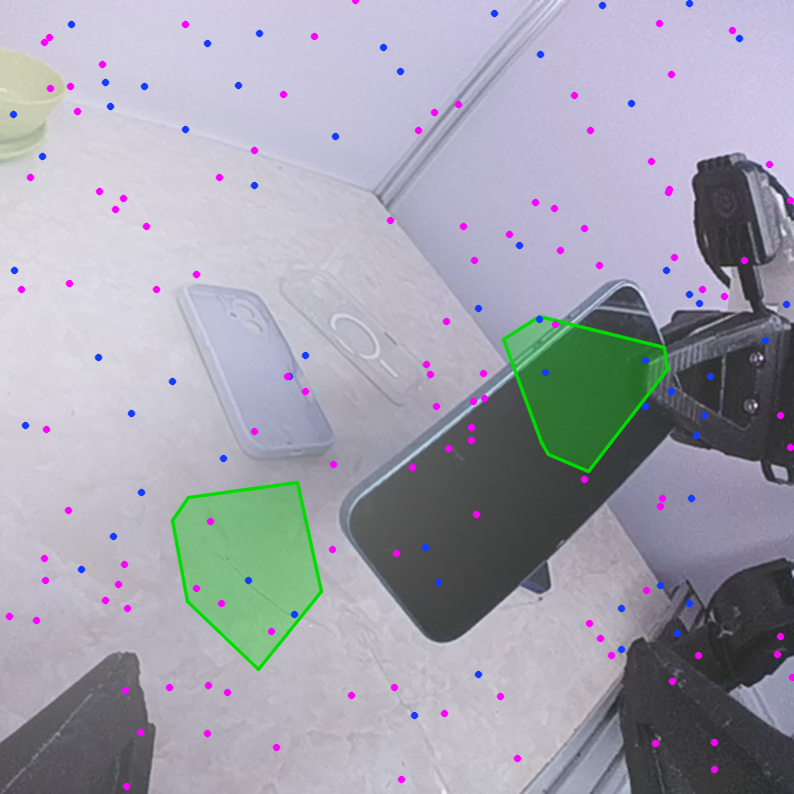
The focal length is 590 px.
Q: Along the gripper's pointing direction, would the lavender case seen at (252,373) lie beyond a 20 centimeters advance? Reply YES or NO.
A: YES.
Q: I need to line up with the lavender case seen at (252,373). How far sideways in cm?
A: It comes to 8.7 centimeters to the left.
